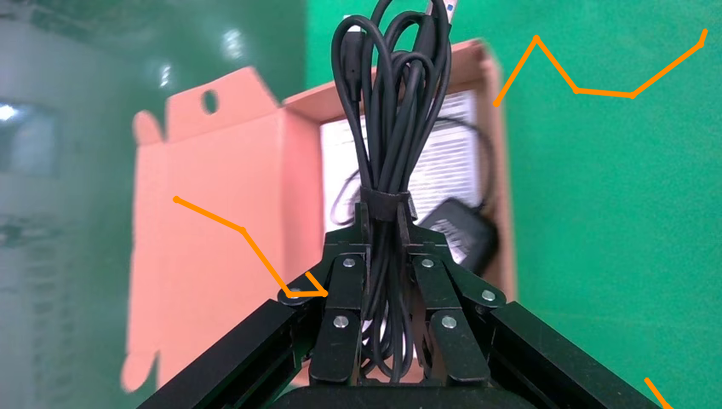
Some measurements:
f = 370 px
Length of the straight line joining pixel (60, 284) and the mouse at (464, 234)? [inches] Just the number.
29.1

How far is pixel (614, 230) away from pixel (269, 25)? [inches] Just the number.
14.6

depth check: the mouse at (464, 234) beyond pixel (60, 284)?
No.

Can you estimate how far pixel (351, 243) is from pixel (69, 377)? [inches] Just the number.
29.2

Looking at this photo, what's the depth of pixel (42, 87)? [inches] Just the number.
29.9

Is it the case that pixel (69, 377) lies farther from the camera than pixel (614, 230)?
Yes.

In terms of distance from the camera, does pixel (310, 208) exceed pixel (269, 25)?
No.

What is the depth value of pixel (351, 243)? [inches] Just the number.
5.3

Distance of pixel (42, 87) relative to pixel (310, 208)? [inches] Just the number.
30.9

